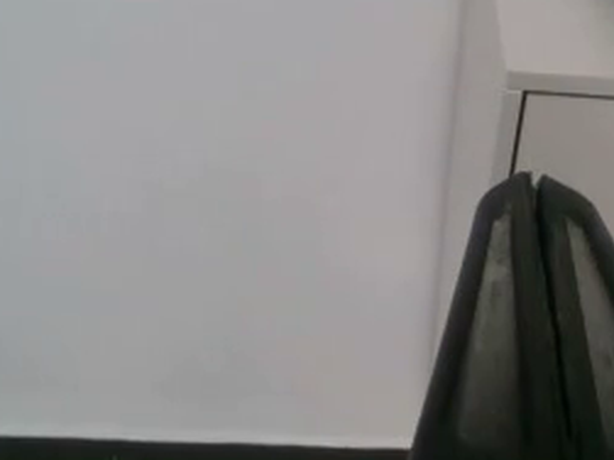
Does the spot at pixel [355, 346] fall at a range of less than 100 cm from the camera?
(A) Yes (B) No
(A)
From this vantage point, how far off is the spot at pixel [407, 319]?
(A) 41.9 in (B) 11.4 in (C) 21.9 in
(C)
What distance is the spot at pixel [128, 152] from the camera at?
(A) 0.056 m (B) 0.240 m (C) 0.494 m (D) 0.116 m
(C)
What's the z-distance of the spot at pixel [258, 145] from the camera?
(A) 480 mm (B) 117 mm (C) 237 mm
(A)
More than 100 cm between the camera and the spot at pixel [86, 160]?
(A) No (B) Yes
(A)
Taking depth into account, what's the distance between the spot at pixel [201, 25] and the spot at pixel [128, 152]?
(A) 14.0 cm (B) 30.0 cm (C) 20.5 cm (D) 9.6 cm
(D)
